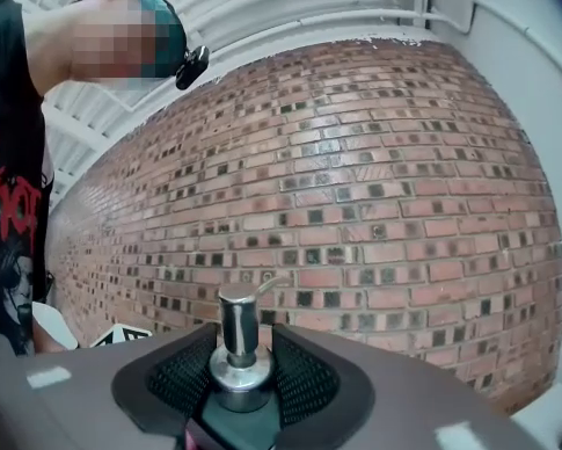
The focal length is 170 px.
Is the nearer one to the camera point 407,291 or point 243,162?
point 407,291

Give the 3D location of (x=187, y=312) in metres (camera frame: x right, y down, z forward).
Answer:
(-0.351, 0.336, 0.558)

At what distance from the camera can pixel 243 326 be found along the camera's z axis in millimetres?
78

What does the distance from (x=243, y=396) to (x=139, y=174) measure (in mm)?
1286

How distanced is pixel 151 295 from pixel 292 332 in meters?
0.836

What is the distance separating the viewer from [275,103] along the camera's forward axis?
732 millimetres

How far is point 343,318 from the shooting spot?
17.61 inches

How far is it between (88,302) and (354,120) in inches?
77.78

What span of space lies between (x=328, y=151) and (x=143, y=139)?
1.329m

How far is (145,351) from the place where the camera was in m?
0.048

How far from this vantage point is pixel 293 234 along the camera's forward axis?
0.549 m

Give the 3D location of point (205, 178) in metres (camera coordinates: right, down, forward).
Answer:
(-0.322, -0.211, 0.711)

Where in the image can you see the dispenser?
(235, 422)

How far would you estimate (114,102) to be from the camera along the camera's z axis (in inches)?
46.55

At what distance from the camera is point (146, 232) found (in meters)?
0.732

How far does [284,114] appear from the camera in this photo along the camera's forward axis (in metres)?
0.700

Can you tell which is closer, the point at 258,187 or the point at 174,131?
the point at 258,187

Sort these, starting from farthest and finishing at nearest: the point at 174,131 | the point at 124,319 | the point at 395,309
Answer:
the point at 174,131
the point at 124,319
the point at 395,309
